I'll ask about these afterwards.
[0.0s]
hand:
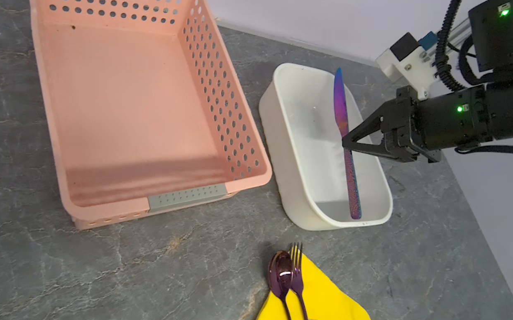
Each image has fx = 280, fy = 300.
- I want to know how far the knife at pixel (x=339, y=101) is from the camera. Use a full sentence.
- From the viewpoint of this photo, the knife at pixel (x=339, y=101) is 0.455 metres away.
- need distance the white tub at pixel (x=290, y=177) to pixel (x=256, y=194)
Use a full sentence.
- In the real scene, the white tub at pixel (x=290, y=177) and pixel (x=256, y=194) are separated by 0.052 metres, point to point.
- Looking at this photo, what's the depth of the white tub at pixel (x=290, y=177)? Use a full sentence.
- The white tub at pixel (x=290, y=177) is at a depth of 0.390 metres.
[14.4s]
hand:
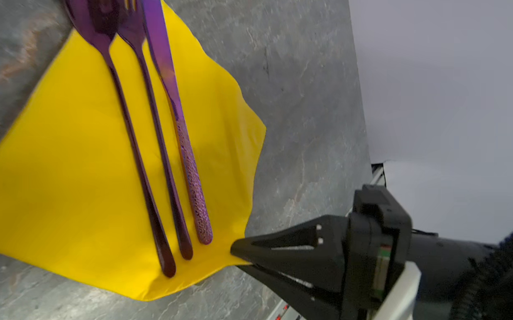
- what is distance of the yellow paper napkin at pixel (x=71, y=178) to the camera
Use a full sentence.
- The photo places the yellow paper napkin at pixel (x=71, y=178) at a depth of 0.148 metres.
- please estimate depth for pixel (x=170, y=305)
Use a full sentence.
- The depth of pixel (x=170, y=305) is 0.200 metres.
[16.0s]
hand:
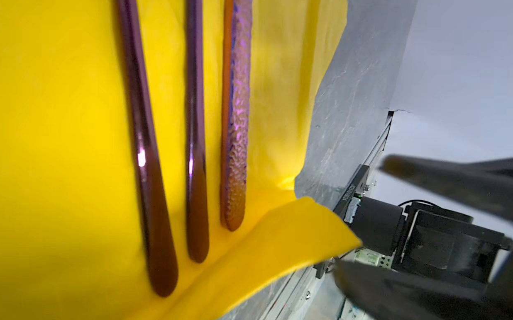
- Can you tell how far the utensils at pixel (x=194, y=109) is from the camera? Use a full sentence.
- The utensils at pixel (x=194, y=109) lie at roughly 0.086 metres from the camera.
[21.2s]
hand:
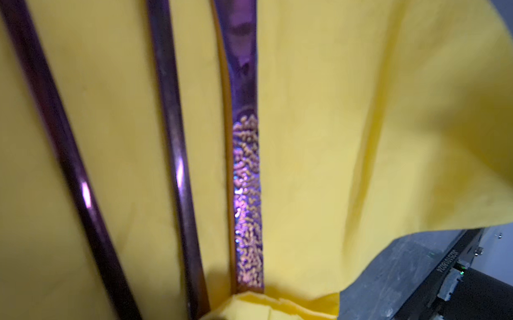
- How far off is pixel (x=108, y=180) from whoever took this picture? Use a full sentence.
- In camera coordinates, pixel (x=108, y=180) has a depth of 0.059 metres.
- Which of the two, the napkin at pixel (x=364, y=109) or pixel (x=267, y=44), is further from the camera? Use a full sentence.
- Looking at the napkin at pixel (x=364, y=109) and pixel (x=267, y=44), the one further back is the napkin at pixel (x=364, y=109).
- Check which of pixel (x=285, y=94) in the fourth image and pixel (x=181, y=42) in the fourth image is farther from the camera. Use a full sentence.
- Comparing pixel (x=181, y=42) in the fourth image and pixel (x=285, y=94) in the fourth image, the more distant object is pixel (x=285, y=94) in the fourth image.
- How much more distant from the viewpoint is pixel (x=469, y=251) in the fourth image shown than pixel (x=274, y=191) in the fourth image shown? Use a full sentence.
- Behind pixel (x=274, y=191) in the fourth image shown, at a greater camera distance, sits pixel (x=469, y=251) in the fourth image shown, by 0.283 metres.
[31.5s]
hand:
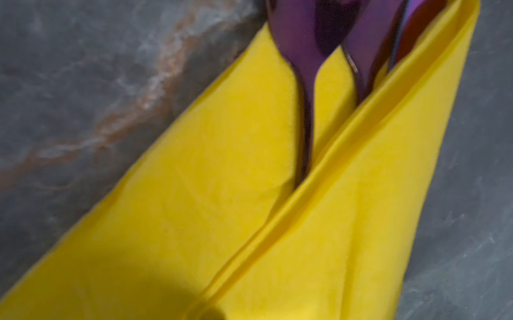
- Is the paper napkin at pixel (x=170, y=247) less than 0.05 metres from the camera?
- Nope.
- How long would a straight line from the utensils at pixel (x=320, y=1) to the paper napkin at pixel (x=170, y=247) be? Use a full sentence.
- The Euclidean distance from the utensils at pixel (x=320, y=1) to the paper napkin at pixel (x=170, y=247) measures 0.074 metres.
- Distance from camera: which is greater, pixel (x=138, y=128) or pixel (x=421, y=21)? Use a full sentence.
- Measured from the camera, the farther of pixel (x=138, y=128) and pixel (x=421, y=21) is pixel (x=421, y=21).
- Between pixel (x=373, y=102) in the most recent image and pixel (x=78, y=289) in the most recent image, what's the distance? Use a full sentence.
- The 3D distance between pixel (x=373, y=102) in the most recent image and pixel (x=78, y=289) in the most recent image comes to 0.101 metres.
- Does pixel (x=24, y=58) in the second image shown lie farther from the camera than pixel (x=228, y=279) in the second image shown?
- Nope.
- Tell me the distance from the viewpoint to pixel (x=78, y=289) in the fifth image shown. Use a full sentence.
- Pixel (x=78, y=289) in the fifth image shown appears at a camera distance of 0.062 metres.
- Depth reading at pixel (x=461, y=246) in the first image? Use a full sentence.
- Along the camera's viewing axis, pixel (x=461, y=246) in the first image is 0.624 metres out.
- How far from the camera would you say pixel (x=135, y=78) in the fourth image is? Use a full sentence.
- Pixel (x=135, y=78) in the fourth image lies at roughly 0.058 metres from the camera.
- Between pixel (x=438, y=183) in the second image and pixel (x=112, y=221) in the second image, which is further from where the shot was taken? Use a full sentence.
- Given pixel (x=112, y=221) in the second image and pixel (x=438, y=183) in the second image, the farther one from the lens is pixel (x=438, y=183) in the second image.
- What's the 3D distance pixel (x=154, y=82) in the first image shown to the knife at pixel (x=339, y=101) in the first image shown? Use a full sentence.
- The distance from pixel (x=154, y=82) in the first image shown to the knife at pixel (x=339, y=101) in the first image shown is 0.274 metres.
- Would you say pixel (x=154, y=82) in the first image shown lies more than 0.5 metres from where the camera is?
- Nope.
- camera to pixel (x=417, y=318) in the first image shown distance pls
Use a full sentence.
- Along the camera's viewing axis, pixel (x=417, y=318) in the first image shown is 0.466 metres out.
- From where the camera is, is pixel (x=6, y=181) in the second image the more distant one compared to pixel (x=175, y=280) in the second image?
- Nope.
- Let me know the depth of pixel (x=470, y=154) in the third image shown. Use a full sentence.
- Pixel (x=470, y=154) in the third image shown lies at roughly 0.621 metres from the camera.
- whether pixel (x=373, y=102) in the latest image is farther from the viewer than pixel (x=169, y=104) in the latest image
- Yep.
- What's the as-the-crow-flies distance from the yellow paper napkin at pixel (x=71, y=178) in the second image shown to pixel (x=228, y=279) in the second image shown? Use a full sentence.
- The estimated distance from pixel (x=228, y=279) in the second image shown to the yellow paper napkin at pixel (x=71, y=178) in the second image shown is 0.168 metres.
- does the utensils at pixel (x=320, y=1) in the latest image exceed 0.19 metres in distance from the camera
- Nope.
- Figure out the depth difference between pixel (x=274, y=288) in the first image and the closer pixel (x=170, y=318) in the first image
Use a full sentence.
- Compared with pixel (x=170, y=318) in the first image, pixel (x=274, y=288) in the first image is farther from the lens by 0.073 metres.
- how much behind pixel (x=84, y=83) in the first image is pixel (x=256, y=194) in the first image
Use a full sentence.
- Subtracting the depth of pixel (x=84, y=83) in the first image from that of pixel (x=256, y=194) in the first image gives 0.074 metres.
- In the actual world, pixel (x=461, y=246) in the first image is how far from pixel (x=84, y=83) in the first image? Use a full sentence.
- The Euclidean distance from pixel (x=461, y=246) in the first image to pixel (x=84, y=83) in the first image measures 0.727 metres.
